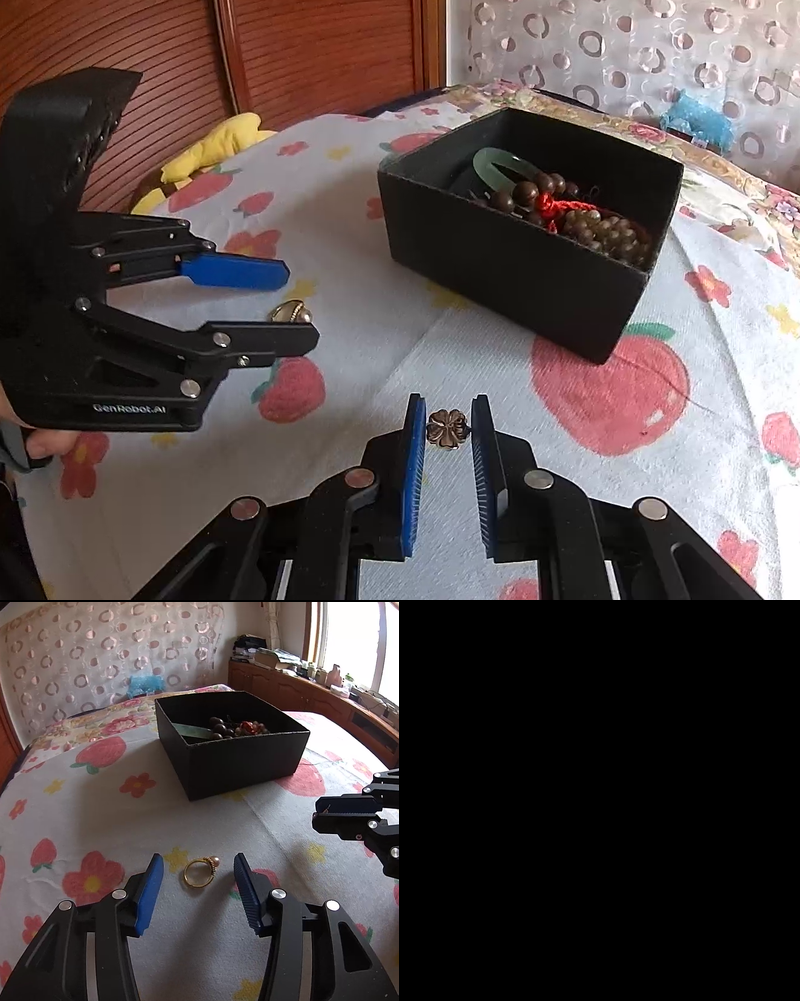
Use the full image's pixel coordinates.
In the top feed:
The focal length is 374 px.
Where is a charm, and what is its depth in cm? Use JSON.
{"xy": [447, 428], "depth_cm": 11.8}
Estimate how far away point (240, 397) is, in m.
0.15
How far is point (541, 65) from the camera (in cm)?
168.2
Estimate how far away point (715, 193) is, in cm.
82.3
